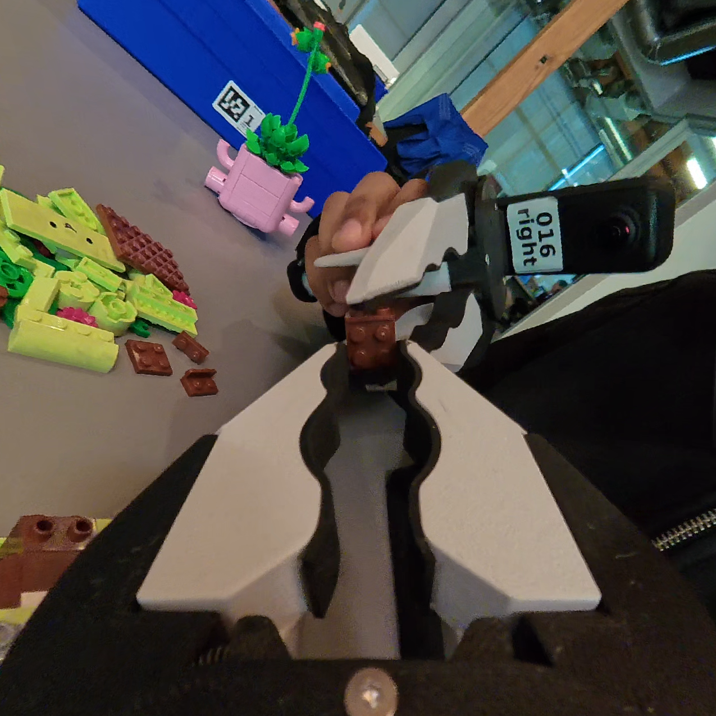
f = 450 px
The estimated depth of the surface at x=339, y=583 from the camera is twenty centimetres.
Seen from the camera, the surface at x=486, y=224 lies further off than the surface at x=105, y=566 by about sixteen centimetres.
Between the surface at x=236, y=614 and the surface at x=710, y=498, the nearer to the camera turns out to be the surface at x=236, y=614.
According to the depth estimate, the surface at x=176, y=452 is eighteen centimetres from the camera.
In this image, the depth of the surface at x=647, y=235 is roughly twenty-one centimetres.
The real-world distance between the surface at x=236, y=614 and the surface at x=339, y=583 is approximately sixteen centimetres.
